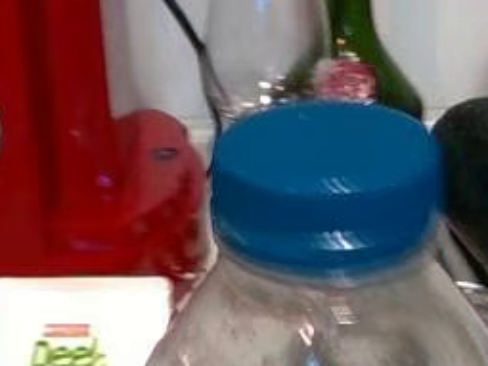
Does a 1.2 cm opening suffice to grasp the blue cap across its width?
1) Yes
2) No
2
